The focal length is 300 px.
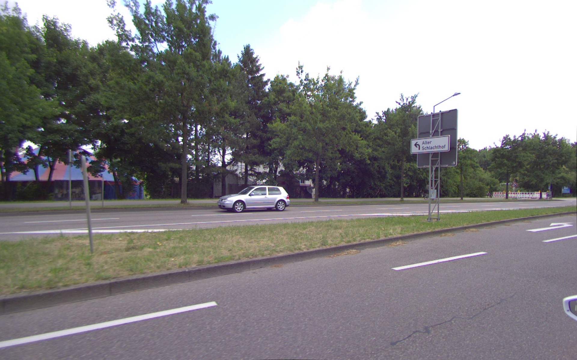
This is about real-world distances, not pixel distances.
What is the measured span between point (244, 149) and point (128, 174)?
13.2m

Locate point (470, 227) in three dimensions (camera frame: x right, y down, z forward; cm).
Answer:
(582, 142, 959)

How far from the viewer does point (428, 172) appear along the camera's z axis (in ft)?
123

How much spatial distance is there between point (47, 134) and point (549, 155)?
57.6 meters

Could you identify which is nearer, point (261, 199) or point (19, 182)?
point (261, 199)

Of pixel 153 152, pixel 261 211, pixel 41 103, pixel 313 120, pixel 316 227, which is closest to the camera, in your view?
pixel 316 227

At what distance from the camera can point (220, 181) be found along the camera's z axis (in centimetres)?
3506

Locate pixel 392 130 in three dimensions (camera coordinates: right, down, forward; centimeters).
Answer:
(861, -424, 2498)

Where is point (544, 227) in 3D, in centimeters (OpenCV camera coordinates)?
(866, 149, 1009)

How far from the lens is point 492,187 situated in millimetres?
67640

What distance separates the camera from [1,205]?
536 inches

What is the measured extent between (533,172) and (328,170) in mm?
34212

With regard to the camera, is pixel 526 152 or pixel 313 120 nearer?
pixel 313 120

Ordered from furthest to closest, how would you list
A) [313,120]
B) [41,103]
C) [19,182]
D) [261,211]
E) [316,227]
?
[19,182], [313,120], [41,103], [261,211], [316,227]

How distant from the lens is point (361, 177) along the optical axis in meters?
36.4

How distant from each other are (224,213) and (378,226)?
6.90 metres

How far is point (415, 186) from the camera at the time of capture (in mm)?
42142

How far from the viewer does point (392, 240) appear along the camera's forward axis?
717 cm

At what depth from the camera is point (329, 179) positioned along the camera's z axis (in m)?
37.1

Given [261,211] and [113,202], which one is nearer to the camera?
[261,211]

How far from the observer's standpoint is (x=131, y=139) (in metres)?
23.7

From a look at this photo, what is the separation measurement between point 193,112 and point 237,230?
47.3 feet

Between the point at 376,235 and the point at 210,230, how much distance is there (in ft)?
13.1
